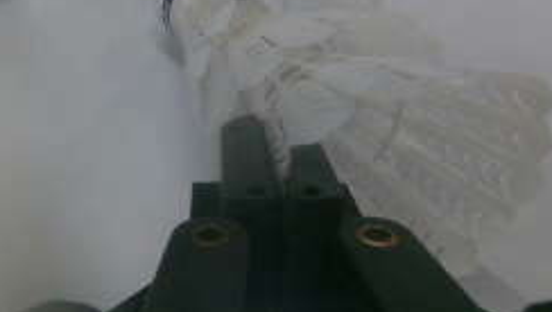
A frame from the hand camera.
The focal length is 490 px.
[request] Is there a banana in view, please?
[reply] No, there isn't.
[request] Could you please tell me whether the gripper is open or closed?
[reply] The gripper looks closed or very nearly closed, with its two fingers close together.
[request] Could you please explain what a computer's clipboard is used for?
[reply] It temporarily holds copied or cut content so that it can be pasted elsewhere.
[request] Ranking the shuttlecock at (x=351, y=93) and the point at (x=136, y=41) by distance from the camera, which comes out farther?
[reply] The point at (x=136, y=41)
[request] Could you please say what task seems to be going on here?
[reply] The gripper seems to be picking up or handling shuttlecocks on a white surface.
